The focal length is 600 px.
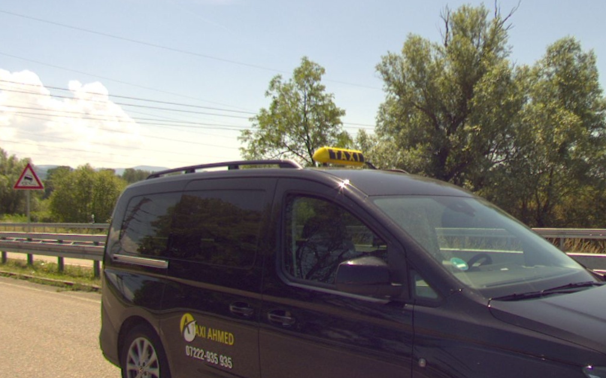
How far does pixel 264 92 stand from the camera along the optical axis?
4218 centimetres

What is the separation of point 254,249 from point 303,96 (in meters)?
36.2

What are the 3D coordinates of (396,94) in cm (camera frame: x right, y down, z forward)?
(584, -579, 3710)

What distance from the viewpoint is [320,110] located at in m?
43.5

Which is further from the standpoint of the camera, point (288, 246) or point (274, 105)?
point (274, 105)

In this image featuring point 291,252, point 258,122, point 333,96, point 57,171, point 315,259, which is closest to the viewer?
point 315,259

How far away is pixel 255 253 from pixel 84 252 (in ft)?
4.95

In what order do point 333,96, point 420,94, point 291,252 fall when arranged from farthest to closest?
point 333,96 > point 420,94 > point 291,252

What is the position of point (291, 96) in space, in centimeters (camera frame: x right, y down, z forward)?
(-75, -665, 4463)

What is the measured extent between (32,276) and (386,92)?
24.3 meters

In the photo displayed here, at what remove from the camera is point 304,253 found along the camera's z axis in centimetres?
542

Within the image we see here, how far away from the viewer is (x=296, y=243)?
5.46m

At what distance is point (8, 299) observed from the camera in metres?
11.5

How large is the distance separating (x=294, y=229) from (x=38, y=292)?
873cm

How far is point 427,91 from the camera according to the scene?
3318 centimetres

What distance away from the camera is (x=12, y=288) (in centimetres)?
1323

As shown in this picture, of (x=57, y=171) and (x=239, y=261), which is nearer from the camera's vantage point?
(x=239, y=261)

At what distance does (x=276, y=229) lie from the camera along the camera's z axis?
5.67m

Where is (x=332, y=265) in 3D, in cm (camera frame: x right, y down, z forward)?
(25, 64, 518)

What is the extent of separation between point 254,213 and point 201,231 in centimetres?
53

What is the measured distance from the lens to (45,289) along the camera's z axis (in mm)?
13132

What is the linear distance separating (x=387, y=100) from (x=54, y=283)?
2882cm

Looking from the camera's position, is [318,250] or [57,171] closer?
[318,250]
